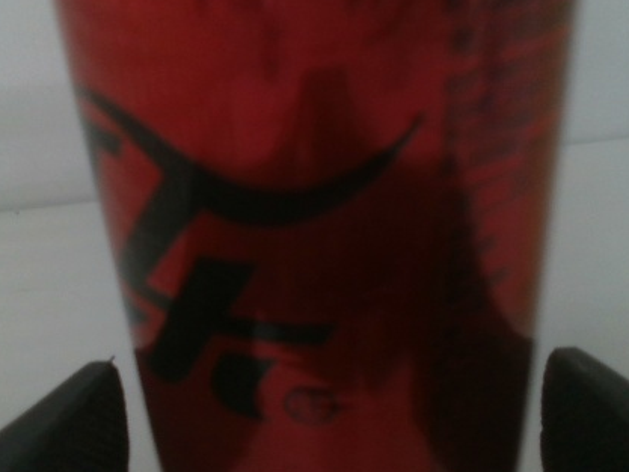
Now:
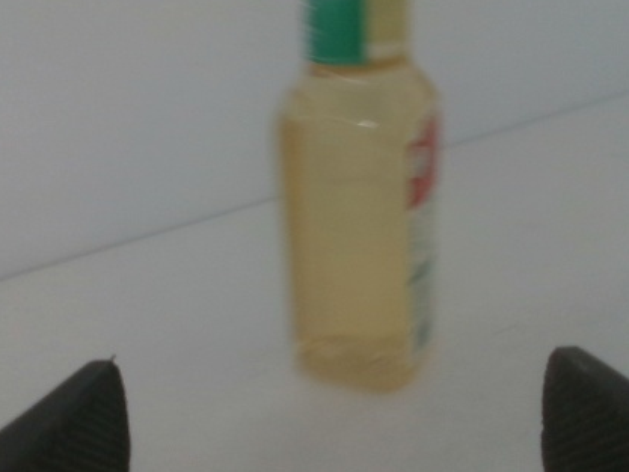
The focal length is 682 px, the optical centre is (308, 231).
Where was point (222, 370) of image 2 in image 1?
hidden
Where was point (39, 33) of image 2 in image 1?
out of view
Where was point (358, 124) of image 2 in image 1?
out of view
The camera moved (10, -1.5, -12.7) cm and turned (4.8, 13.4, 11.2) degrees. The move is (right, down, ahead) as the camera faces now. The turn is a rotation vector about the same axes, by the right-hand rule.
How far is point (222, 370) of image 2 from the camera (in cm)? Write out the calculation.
In image 1: hidden, so can't triangulate
Estimated depth ≈ 35.1 cm
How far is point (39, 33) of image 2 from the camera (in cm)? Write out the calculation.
In image 1: out of view, so can't triangulate
Estimated depth ≈ 41.0 cm
